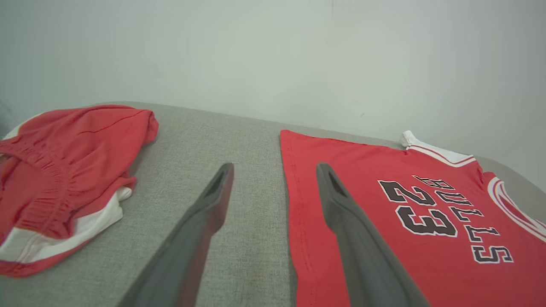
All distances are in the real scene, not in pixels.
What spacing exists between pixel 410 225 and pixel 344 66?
40.7cm

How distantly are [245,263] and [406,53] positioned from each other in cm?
59.1

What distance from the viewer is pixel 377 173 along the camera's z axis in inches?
12.20

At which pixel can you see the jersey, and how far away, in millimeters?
[384, 221], 233 millimeters

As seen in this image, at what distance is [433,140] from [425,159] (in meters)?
0.363

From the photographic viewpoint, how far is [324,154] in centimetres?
32.3

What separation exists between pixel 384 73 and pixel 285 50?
0.863 ft

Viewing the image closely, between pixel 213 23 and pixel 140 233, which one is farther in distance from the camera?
pixel 213 23

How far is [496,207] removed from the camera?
0.996 feet

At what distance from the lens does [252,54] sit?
49.5 cm

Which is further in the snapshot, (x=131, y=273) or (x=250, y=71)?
(x=250, y=71)

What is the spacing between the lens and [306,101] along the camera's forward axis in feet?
1.840

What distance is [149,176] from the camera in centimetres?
22.8

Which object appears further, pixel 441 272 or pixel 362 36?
pixel 362 36

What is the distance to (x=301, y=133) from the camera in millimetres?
387

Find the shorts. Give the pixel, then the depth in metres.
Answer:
[68,179], 0.160 metres

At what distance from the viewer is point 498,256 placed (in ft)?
0.740

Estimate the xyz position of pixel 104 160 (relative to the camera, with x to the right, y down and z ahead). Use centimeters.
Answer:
(-15.3, 1.2, 18.8)

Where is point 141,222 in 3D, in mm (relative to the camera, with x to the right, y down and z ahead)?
(-116, 67, 184)
